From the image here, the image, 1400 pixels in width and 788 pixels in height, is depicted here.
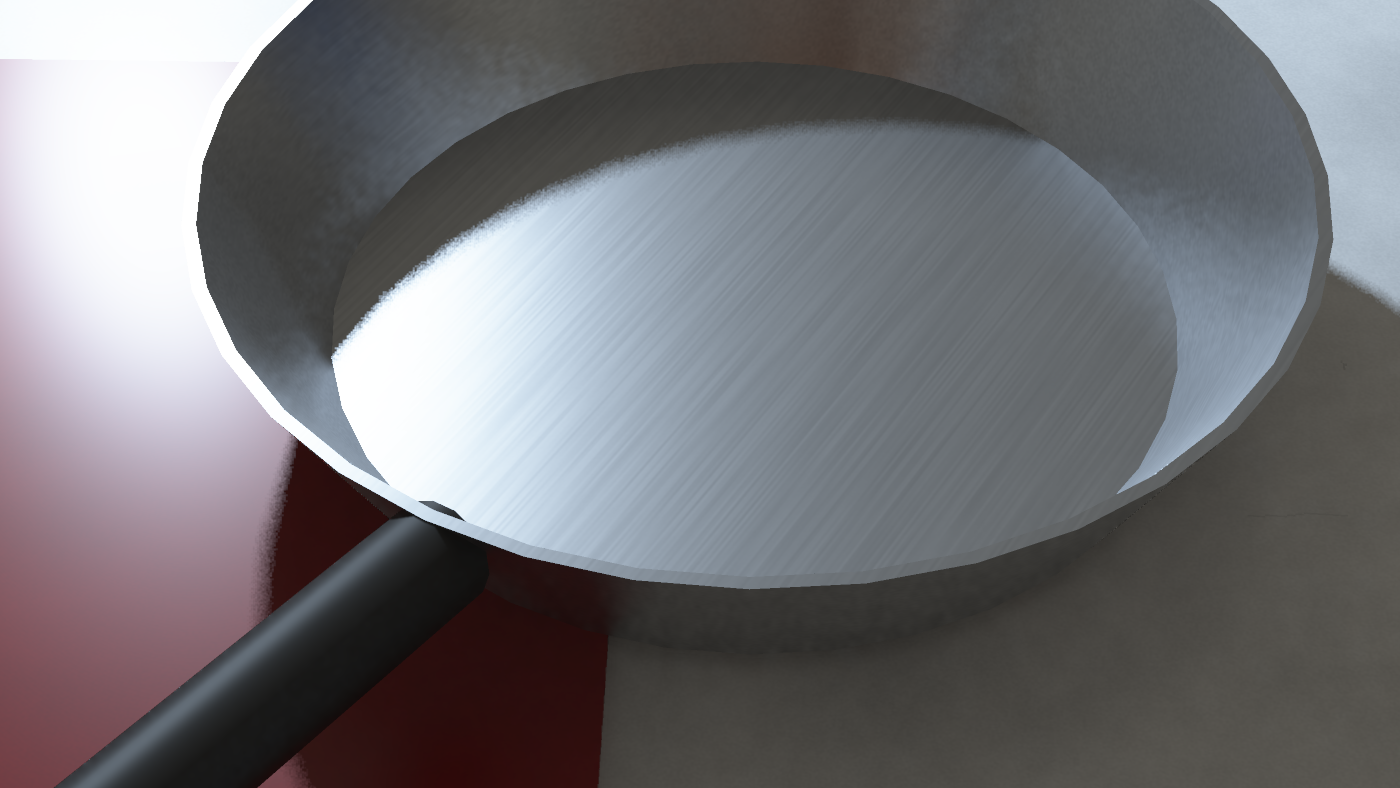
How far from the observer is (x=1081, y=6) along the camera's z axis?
0.649 metres

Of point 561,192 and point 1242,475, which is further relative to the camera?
point 561,192

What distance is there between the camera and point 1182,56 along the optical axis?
0.629 metres

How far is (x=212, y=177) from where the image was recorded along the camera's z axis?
23.14 inches

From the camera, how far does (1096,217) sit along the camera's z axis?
0.636 m

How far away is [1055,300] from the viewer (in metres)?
0.615

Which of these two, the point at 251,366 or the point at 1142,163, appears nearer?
the point at 251,366

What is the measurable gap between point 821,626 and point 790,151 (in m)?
0.163

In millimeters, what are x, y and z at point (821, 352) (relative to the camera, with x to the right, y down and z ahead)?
(26, -9, 603)

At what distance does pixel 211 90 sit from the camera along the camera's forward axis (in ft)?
2.227

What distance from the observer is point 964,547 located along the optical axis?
0.561m

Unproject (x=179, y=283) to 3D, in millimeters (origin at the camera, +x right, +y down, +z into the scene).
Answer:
(-118, -25, 627)

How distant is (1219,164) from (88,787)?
11.62 inches

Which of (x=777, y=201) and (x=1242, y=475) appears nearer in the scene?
(x=1242, y=475)

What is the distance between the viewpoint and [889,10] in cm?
67.2

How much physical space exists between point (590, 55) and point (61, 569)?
19.1 cm

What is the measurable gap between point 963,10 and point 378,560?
0.783ft

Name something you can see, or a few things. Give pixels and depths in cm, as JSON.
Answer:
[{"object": "pan", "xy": [725, 315], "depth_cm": 61.2}]
